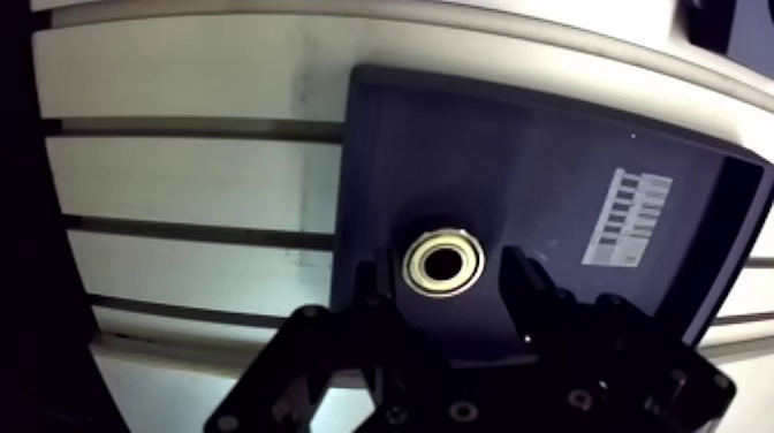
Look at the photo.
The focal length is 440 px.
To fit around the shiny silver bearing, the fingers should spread 3.4 centimetres.
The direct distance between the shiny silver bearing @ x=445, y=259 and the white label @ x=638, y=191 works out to 9.6 centimetres.
